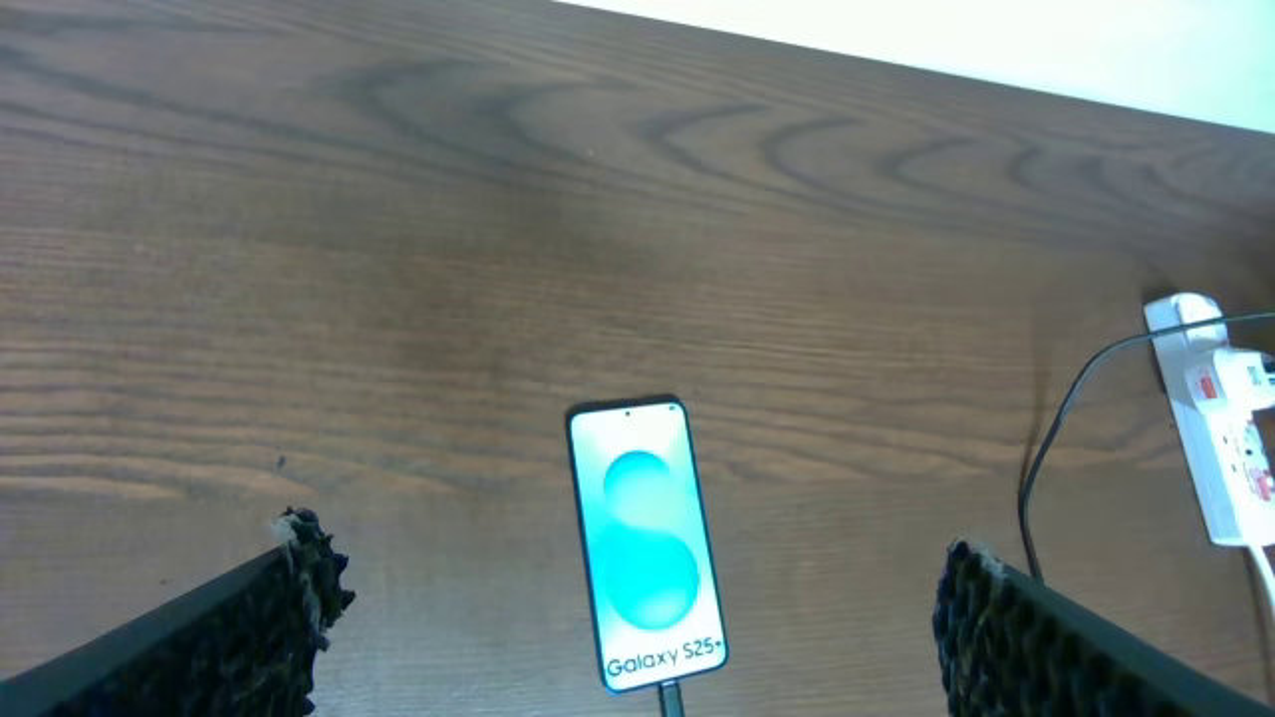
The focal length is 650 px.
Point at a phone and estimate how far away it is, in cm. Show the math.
Location: (640, 498)
Edges: (621, 402), (667, 679)
Apparent size = sqrt((667 - 621)^2 + (679 - 402)^2) = 281 px
Actual size: about 15.8 cm
Depth = focal length * actual size / apparent size = 650 * 15.8 / 281 = 36.5 cm
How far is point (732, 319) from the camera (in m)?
0.44
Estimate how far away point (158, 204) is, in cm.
35.8
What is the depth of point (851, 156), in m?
0.51
